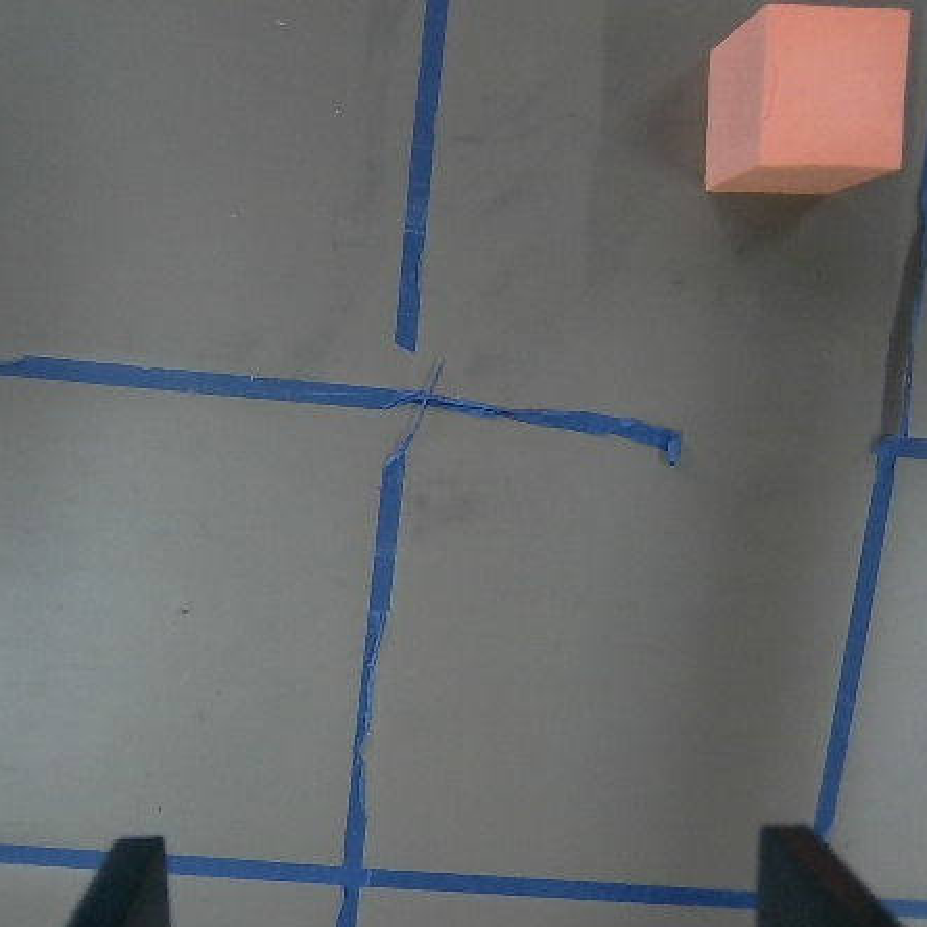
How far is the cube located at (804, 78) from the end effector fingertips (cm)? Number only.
35.4
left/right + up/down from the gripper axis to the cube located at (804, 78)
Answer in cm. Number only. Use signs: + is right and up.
(15.4, 19.9)
